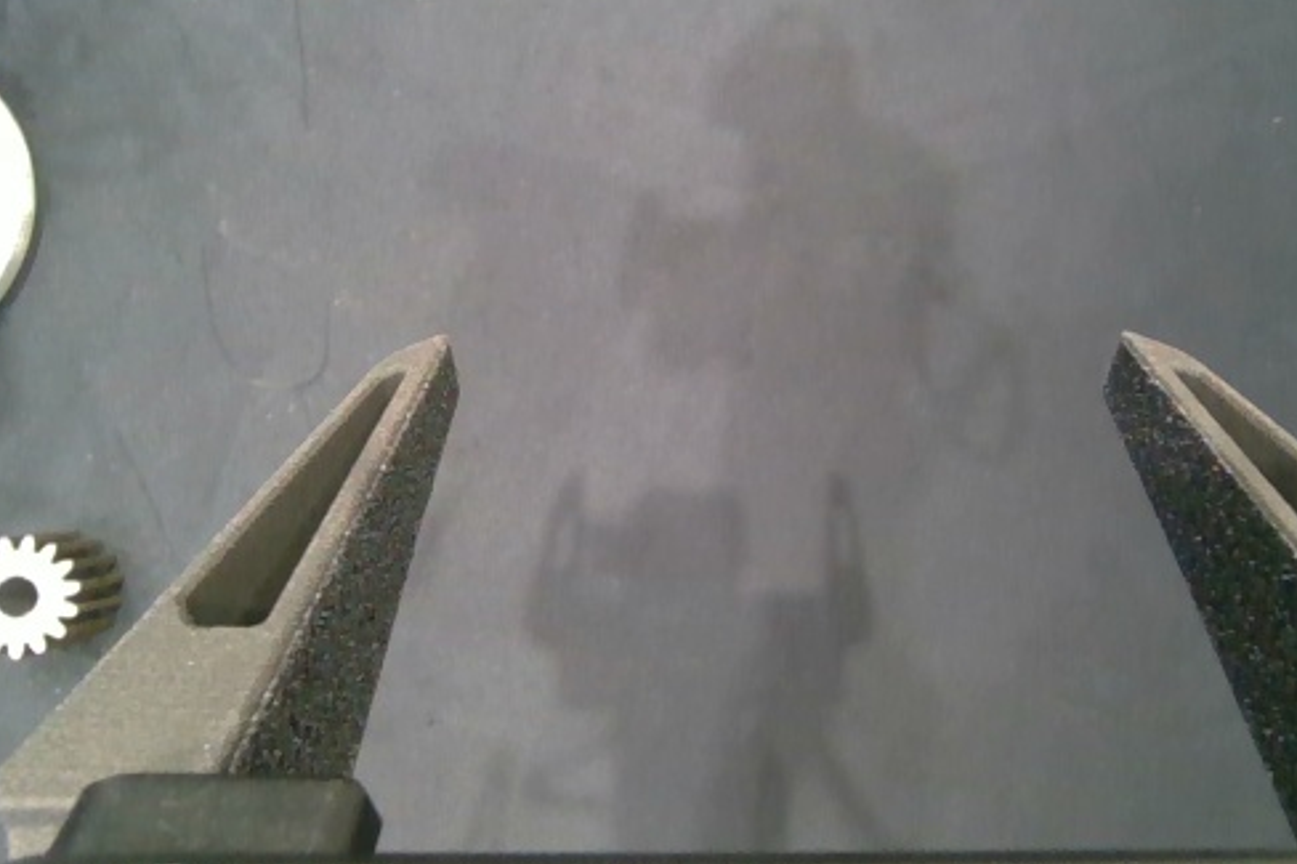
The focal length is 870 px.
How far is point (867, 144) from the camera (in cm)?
35.1
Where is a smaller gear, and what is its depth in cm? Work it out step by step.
Position in the image: (38, 596)
Opposite edges: (32, 535), (42, 652)
Apparent span = √((42 - 32)² + (652 - 535)²) = 117 px
Actual span ≈ 4.1 cm
Depth = focal length · actual span / apparent span = 870 · 4.1 / 117 = 30.5 cm
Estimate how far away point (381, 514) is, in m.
0.10
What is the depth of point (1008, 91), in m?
0.36
